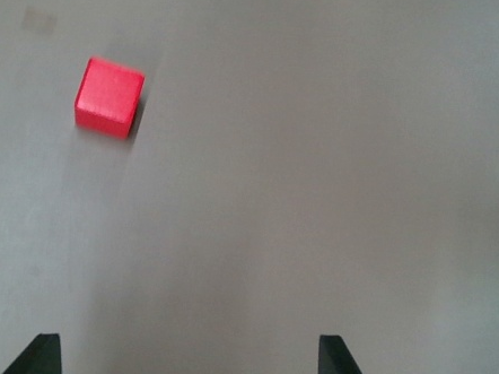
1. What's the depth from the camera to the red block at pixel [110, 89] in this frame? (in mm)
The camera is 371 mm from the red block at pixel [110, 89].
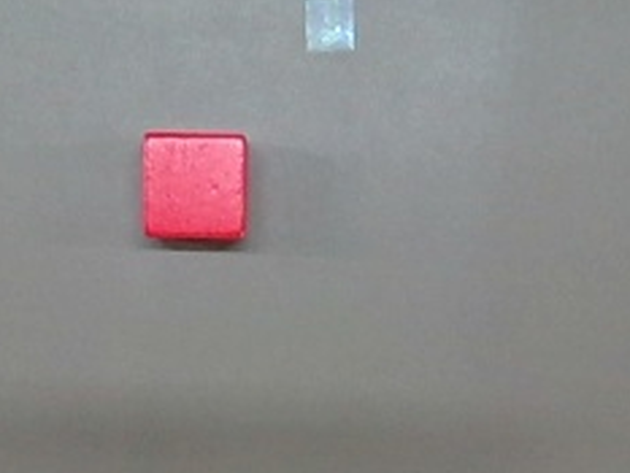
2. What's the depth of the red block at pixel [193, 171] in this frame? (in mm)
The camera is 489 mm from the red block at pixel [193, 171].
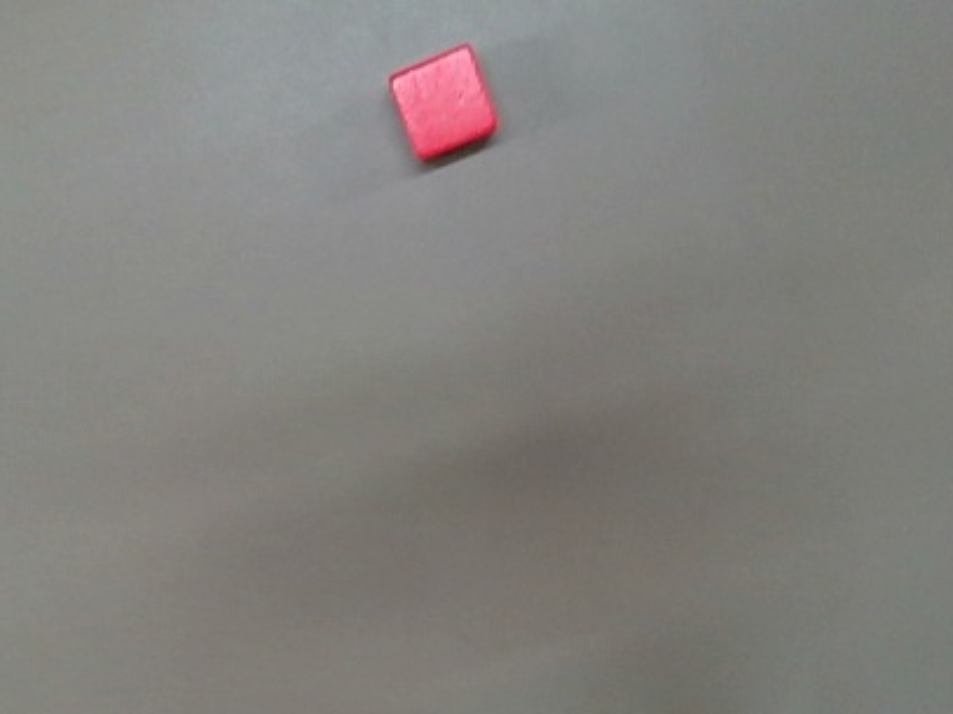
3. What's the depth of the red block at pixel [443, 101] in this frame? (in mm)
The camera is 497 mm from the red block at pixel [443, 101].
